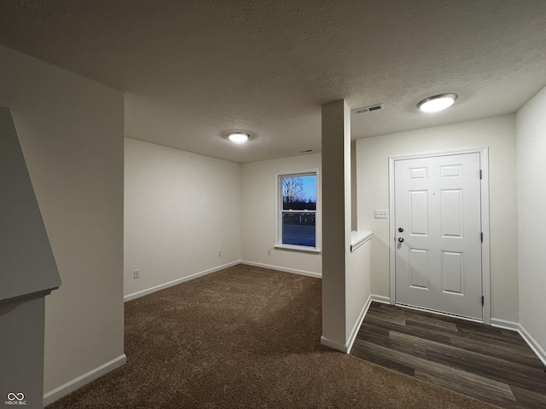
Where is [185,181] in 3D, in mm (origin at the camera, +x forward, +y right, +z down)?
(4129, -1637, -439)

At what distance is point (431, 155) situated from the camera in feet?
9.45

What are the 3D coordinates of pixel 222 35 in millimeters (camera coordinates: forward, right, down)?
(1310, -301, -1005)

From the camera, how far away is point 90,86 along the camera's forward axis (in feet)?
5.85

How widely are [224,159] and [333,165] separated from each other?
3307 mm

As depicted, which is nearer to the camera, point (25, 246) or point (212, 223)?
point (25, 246)

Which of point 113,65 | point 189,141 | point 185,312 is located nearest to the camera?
point 113,65

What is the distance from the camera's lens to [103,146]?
185cm

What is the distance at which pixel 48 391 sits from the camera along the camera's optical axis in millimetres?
1527

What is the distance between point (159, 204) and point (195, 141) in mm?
1231

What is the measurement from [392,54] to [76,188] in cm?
248

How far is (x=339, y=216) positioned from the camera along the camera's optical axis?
6.78ft

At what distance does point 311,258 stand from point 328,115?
3007 millimetres

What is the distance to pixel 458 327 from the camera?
252cm

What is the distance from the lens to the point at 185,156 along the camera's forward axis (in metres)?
4.12

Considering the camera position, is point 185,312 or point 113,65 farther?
point 185,312

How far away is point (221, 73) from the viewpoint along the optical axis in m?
1.70

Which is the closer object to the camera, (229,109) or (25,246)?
(25,246)

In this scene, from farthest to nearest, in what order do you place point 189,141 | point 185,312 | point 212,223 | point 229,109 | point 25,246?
point 212,223 → point 189,141 → point 185,312 → point 229,109 → point 25,246

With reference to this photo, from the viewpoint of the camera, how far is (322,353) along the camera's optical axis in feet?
6.77

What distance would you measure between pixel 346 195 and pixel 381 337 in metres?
1.57

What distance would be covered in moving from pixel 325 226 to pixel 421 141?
1983mm

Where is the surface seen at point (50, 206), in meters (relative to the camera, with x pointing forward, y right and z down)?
(1.56, -1.58, 0.02)
